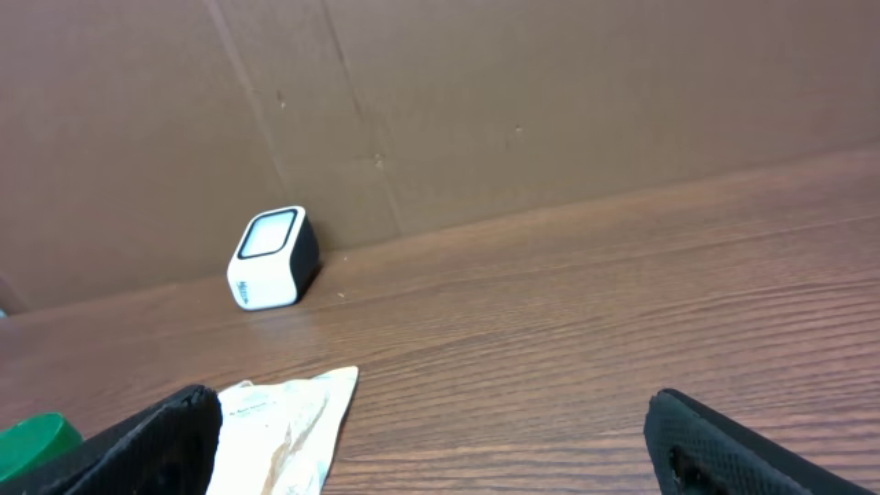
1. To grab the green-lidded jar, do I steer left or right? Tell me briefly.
I'd say left.
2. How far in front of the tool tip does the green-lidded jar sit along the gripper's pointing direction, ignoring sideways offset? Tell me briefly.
I'd say 145 mm.
